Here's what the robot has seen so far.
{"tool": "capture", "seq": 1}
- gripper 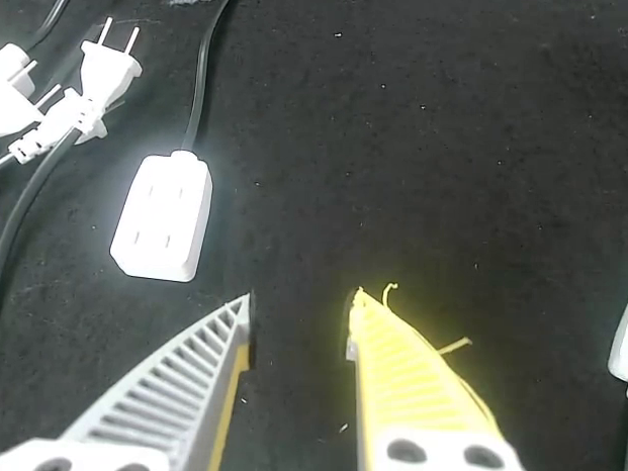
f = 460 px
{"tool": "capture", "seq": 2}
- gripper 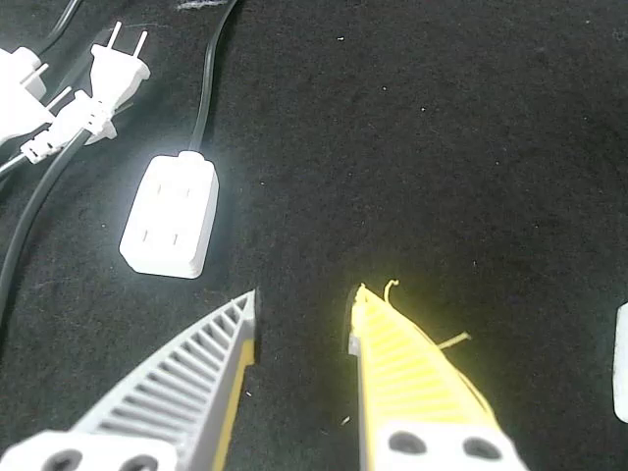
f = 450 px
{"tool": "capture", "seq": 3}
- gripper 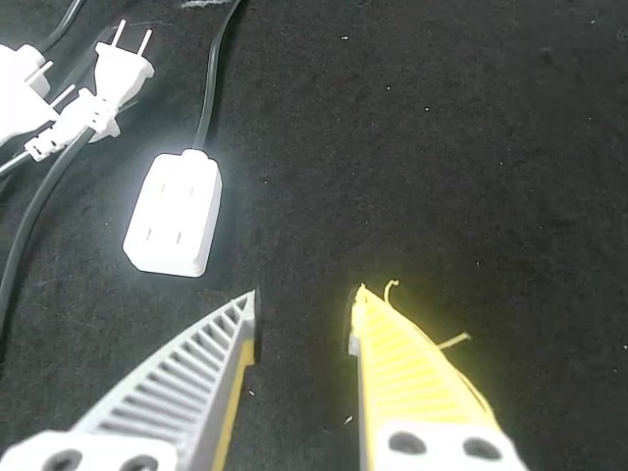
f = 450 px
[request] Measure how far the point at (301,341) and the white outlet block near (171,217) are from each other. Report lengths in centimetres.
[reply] 7.1
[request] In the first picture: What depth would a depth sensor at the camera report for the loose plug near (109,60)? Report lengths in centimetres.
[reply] 19.2
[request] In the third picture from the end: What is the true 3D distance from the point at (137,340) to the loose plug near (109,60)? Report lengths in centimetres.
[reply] 11.7
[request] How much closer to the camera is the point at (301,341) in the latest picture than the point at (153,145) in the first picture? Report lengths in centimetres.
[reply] 3.1
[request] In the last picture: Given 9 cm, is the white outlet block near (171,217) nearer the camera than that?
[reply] No.
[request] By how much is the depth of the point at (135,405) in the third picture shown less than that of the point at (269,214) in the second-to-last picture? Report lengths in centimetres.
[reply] 11.8
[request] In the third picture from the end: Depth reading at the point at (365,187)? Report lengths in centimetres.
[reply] 21.0
